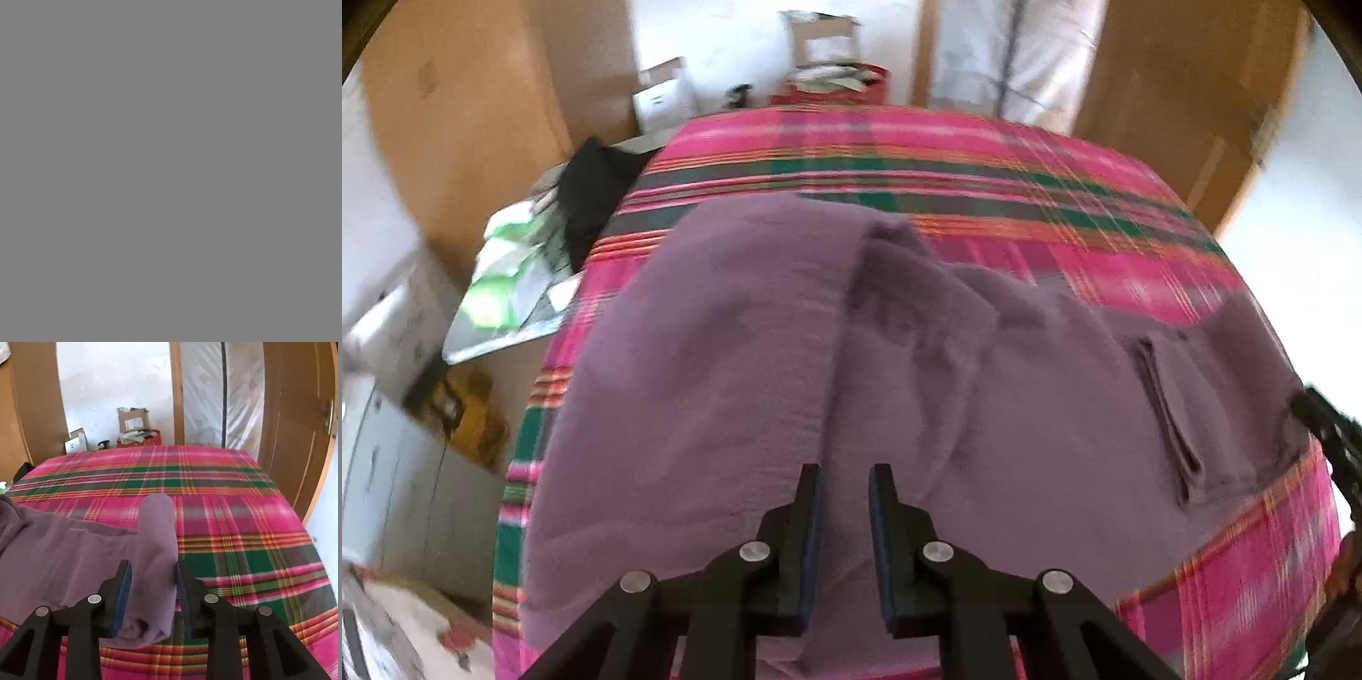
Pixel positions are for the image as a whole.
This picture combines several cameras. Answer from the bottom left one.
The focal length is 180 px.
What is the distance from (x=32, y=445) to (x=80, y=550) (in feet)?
3.901

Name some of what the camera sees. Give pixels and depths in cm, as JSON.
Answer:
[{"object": "pink checked bed", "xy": [228, 505], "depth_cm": 29.5}]

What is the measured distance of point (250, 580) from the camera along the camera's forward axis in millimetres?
182

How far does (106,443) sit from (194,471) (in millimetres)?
1209

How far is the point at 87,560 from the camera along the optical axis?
0.190 meters

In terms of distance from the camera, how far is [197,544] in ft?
0.751

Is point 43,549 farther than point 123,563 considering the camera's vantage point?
Yes

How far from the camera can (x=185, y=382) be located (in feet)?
4.187

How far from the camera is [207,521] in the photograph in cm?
26.5

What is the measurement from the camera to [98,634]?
5.8 cm

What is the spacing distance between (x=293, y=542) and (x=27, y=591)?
37.6 centimetres

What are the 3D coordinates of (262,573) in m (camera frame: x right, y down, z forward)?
(0.115, 0.074, 0.187)

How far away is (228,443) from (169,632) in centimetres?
176.3

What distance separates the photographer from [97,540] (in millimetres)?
214

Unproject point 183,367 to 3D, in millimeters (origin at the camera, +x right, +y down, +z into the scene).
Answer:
(158, -1248, 1185)

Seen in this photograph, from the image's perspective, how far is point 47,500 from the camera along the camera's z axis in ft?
1.089

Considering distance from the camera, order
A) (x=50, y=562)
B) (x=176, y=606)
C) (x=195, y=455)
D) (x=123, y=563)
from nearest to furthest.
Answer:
1. (x=123, y=563)
2. (x=176, y=606)
3. (x=50, y=562)
4. (x=195, y=455)

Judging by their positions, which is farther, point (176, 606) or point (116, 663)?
point (176, 606)
